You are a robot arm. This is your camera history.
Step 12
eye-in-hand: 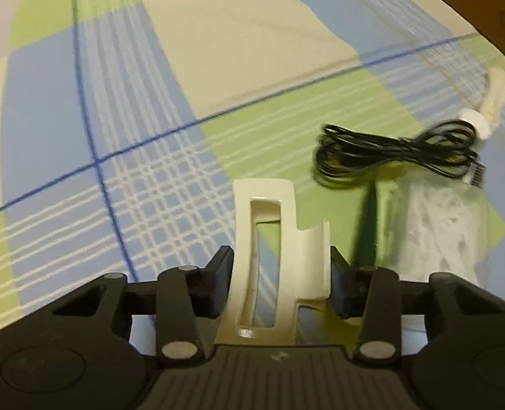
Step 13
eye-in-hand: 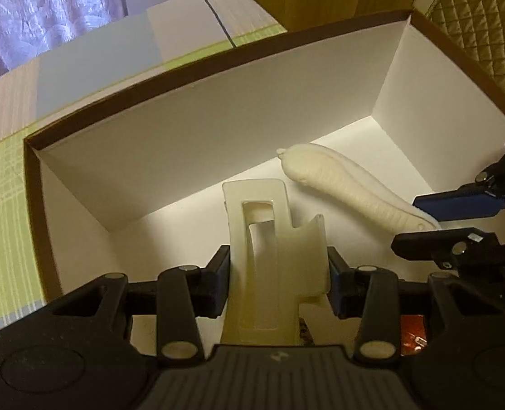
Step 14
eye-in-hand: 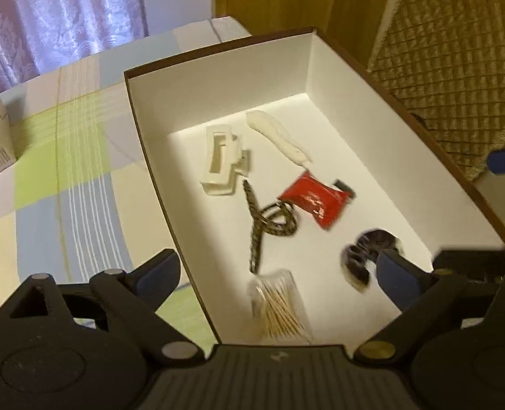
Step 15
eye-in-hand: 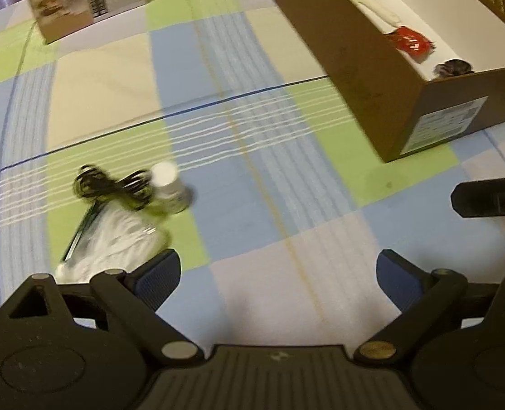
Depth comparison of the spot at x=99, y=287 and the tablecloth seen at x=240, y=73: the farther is the tablecloth seen at x=240, y=73.
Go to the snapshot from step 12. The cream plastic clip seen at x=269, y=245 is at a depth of 17.6 centimeters.
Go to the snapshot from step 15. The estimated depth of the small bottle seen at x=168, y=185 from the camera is 26.7 centimeters.
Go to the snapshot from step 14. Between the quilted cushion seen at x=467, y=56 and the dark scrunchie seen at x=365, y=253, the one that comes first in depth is the dark scrunchie.
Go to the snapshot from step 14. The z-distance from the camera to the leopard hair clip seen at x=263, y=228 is 36.4 centimeters.
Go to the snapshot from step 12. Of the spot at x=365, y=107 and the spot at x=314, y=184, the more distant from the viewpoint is the spot at x=365, y=107.
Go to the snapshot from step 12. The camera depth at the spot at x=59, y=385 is 4.8 centimeters.
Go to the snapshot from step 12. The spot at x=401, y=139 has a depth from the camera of 17.7 centimeters.
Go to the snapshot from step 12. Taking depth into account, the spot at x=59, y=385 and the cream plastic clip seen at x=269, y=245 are 13.6 centimeters apart.
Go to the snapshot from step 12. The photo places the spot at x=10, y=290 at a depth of 16.0 centimeters.
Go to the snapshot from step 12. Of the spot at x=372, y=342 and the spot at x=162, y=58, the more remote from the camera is the spot at x=162, y=58.
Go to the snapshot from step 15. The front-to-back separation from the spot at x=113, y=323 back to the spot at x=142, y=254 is 19.1 centimeters.
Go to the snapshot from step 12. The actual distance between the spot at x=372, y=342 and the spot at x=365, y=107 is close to 20.2 centimeters.
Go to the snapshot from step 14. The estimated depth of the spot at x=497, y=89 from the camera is 52.4 centimeters.
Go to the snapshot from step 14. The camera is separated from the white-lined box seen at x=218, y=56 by 36.2 centimeters.
